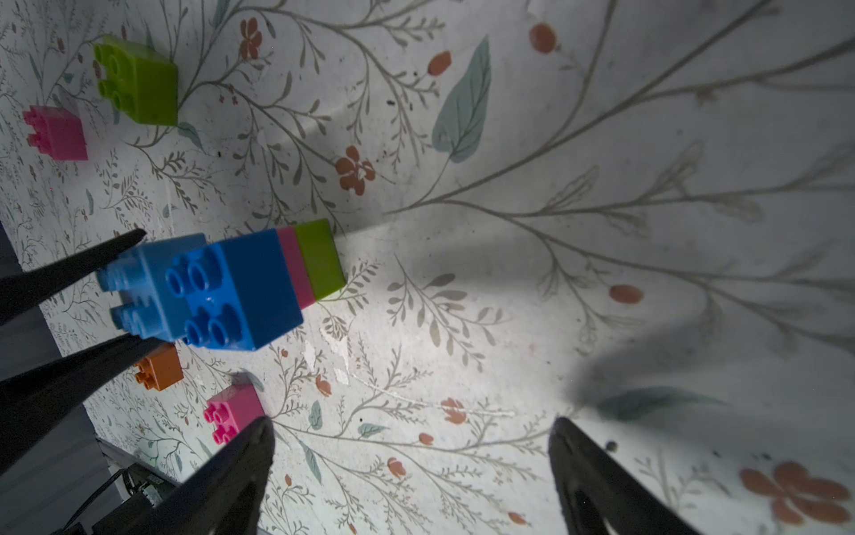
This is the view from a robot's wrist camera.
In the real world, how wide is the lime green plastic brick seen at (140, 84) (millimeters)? 43 mm.
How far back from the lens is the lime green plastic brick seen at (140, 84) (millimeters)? 155 mm.
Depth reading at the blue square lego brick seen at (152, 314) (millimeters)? 101 mm.
